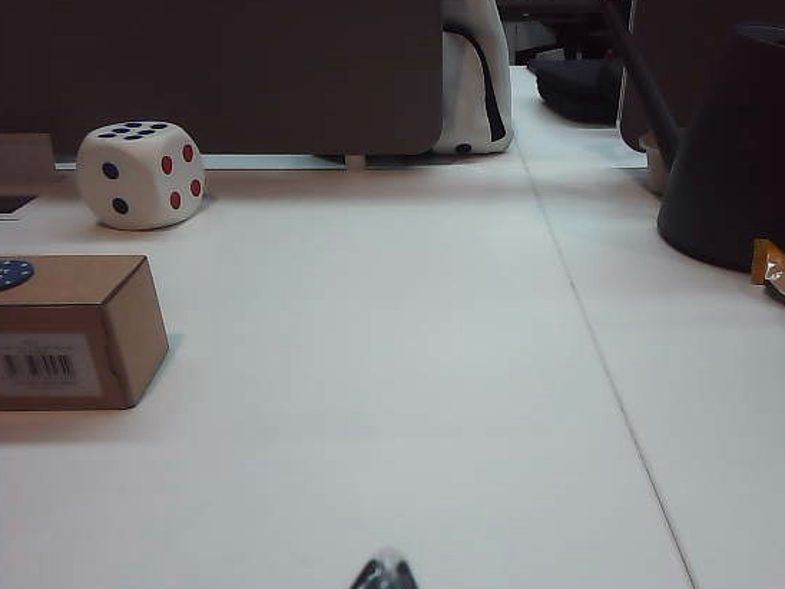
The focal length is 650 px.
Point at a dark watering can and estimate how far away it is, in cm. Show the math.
Location: (759, 161)
Endpoints: (700, 258), (762, 23)
Size in pixels = √((762 - 700)² + (258 - 23)²) = 243 px
Actual size ≈ 18.5 cm
Depth = focal length · actual size / size in pixels = 650 · 18.5 / 243 = 49.5 cm
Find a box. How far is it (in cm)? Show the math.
Location: (75, 336)
Endpoints: (74, 255), (74, 409)
Size in pixels = 409 - 255 = 154 px
Actual size ≈ 9.0 cm
Depth = focal length · actual size / size in pixels = 650 · 9.0 / 154 = 38.0 cm
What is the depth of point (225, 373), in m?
0.399
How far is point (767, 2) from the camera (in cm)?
63.2
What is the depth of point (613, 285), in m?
0.500
